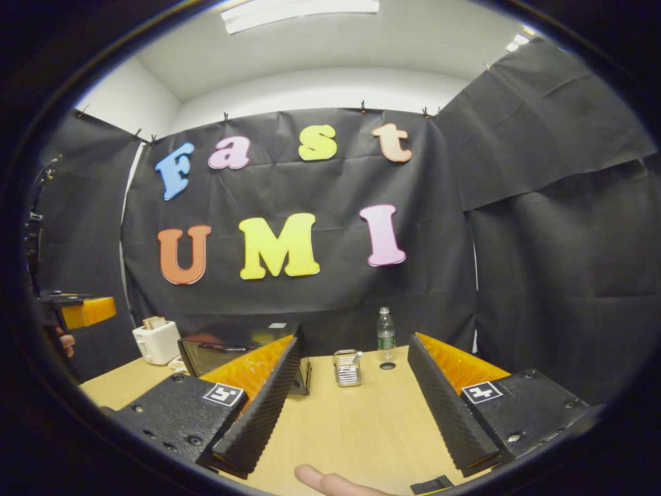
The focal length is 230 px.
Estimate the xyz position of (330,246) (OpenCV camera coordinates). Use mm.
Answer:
(1, -9, 991)

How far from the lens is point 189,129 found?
0.972 m

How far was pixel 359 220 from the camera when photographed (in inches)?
39.70

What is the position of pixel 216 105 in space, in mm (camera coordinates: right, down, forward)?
(-793, -1081, 1033)

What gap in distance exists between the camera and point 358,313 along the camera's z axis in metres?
0.931

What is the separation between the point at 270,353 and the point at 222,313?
3.096 ft

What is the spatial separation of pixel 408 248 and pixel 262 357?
0.968m

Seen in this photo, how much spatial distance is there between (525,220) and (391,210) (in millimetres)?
610

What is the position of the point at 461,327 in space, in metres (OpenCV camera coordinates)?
(0.667, 0.465, 0.926)

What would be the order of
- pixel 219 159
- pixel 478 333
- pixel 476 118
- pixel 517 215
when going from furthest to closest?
pixel 219 159 > pixel 478 333 > pixel 476 118 > pixel 517 215

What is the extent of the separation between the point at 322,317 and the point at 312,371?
29.6 cm

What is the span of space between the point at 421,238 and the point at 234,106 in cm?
144.1

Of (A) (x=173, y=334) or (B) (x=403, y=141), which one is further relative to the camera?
(B) (x=403, y=141)

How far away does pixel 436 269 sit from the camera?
3.195 ft

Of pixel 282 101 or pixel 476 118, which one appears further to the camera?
pixel 282 101

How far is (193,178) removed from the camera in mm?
963

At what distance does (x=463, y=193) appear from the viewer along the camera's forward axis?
0.969 metres

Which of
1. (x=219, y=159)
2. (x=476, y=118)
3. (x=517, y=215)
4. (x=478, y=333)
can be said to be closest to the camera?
(x=517, y=215)

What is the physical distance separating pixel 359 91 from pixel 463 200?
3.444ft

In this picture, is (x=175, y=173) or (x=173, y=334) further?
(x=175, y=173)

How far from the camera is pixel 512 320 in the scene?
0.660 metres

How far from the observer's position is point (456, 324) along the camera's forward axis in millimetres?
927

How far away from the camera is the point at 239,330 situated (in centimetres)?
61.9
